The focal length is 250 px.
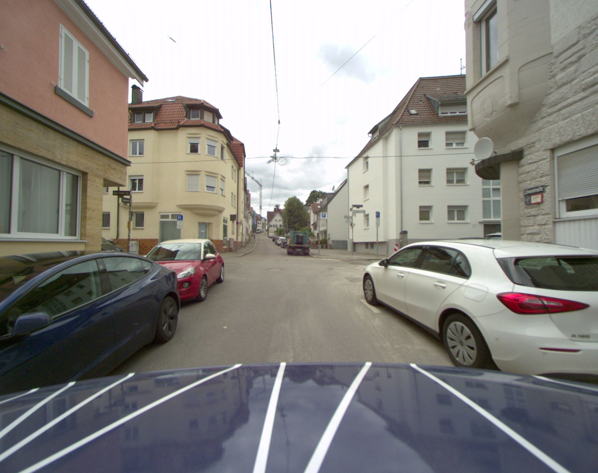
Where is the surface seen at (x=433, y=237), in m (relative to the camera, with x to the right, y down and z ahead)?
(9.69, 0.05, 19.15)

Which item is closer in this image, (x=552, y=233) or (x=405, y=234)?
(x=552, y=233)

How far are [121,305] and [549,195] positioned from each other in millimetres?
8176

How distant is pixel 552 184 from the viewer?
576 centimetres

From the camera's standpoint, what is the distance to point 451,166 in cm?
1926

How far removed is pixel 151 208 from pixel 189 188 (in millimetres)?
3723

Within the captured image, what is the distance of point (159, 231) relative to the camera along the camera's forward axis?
66.5 feet

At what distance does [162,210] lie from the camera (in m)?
20.3

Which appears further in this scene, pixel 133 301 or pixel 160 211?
pixel 160 211

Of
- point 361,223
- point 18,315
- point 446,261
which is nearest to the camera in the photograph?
point 18,315

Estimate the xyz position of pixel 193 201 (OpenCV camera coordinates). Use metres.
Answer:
(-8.52, -2.82, 19.71)

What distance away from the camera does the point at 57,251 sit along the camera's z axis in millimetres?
6018

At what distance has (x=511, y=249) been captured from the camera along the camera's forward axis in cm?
654

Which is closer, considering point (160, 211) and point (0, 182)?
point (0, 182)

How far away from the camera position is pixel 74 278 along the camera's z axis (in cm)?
235

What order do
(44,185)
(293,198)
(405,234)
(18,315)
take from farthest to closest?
(293,198) → (405,234) → (44,185) → (18,315)

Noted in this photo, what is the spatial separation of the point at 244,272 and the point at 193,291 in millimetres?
5569

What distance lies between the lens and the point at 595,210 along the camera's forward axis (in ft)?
18.2

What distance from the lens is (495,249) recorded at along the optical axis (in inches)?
400

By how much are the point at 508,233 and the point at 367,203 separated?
18072mm

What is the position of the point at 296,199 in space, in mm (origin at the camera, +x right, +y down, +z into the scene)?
(-1035, -9602, 64979)

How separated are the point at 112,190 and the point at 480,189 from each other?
22.3 meters

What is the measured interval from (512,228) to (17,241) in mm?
11516
